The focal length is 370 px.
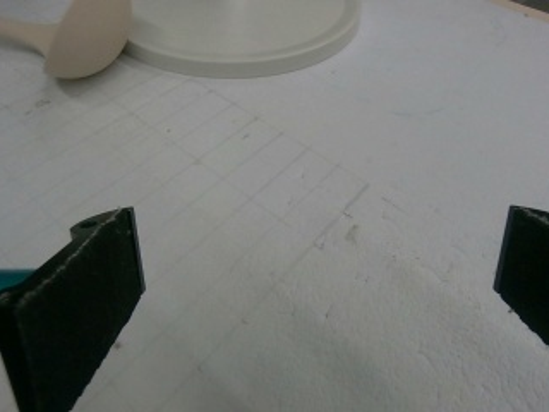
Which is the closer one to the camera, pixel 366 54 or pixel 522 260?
pixel 522 260

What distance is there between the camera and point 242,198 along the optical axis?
0.604 feet

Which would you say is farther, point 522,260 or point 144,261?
point 144,261

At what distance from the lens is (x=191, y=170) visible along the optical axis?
0.194m

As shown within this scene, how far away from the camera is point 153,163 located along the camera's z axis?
19.7 cm

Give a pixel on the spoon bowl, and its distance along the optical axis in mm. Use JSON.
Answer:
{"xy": [86, 38], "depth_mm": 215}

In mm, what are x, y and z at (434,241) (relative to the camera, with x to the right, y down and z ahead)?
(74, 16, 172)

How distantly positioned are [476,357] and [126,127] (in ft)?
0.672

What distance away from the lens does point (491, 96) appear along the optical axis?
0.243 m

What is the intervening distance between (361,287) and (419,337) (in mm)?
29

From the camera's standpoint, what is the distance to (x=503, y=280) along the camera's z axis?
0.289ft

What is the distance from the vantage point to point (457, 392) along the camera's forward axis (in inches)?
5.19

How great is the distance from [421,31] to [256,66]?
0.146m

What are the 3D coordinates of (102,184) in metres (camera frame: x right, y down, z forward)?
(-0.087, -0.011, 0.188)

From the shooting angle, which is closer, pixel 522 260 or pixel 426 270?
pixel 522 260

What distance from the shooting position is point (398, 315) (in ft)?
0.489

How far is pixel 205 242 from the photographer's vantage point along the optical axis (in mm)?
168

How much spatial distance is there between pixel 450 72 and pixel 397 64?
37 millimetres
